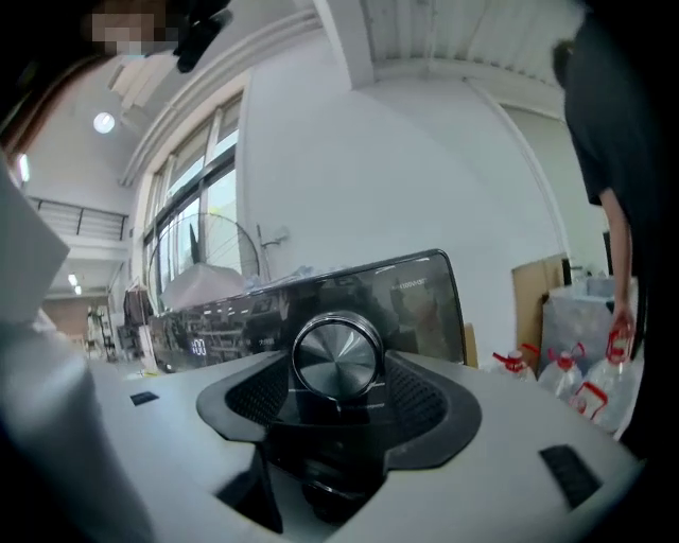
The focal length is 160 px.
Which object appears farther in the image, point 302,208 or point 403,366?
point 302,208

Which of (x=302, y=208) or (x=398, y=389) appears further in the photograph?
(x=302, y=208)

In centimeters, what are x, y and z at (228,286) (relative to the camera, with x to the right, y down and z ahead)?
(-21.5, 2.9, 28.2)

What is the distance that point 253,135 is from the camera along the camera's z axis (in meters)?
1.079

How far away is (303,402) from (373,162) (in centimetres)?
109.9

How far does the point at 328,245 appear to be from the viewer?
35.77 inches

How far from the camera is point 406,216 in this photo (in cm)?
81.4

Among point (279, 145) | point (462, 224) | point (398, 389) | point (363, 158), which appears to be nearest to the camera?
point (398, 389)

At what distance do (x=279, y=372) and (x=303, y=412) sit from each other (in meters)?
0.081

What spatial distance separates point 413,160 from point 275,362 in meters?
1.133

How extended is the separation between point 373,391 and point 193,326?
21.7cm

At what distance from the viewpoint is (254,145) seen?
41.98 inches

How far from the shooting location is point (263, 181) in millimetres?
1022

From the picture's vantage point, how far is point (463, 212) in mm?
742

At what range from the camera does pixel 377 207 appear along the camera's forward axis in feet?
2.788

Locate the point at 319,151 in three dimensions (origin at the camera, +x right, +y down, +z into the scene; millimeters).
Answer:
(-119, -813, 931)

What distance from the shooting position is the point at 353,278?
125 mm
